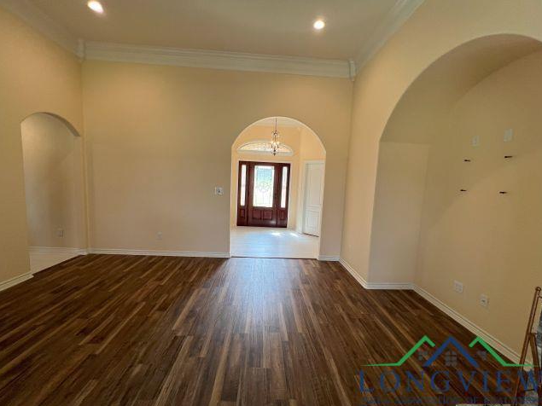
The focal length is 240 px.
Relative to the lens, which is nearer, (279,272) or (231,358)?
(231,358)

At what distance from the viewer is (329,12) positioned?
3.00 meters

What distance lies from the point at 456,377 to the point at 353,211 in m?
2.53

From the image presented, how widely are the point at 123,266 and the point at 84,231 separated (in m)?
1.20

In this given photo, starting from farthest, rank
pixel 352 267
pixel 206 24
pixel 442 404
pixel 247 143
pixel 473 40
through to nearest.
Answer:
pixel 247 143 → pixel 352 267 → pixel 206 24 → pixel 473 40 → pixel 442 404

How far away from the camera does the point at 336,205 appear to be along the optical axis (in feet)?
14.8

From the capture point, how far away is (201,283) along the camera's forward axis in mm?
3406

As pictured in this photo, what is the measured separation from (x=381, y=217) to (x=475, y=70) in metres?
1.87

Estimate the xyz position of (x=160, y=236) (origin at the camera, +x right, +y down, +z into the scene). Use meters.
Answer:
(-2.08, 0.63, 4.49)

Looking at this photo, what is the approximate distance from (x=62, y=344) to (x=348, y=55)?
517cm

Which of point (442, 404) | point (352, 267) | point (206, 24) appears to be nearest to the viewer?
point (442, 404)

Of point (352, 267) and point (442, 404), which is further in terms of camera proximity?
point (352, 267)

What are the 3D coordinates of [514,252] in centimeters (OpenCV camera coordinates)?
(219, 44, 215)

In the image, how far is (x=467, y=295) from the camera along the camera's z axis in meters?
2.62

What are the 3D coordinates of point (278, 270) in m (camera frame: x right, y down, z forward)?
(0.13, 1.14, 4.01)

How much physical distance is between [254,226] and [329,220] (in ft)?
13.8

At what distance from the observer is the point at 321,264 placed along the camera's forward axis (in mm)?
4381

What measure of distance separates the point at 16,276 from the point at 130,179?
6.58 feet

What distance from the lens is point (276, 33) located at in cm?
347

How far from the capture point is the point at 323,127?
437cm

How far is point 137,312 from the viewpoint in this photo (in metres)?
2.60

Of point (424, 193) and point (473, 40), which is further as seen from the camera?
point (424, 193)

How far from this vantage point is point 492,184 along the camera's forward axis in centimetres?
239
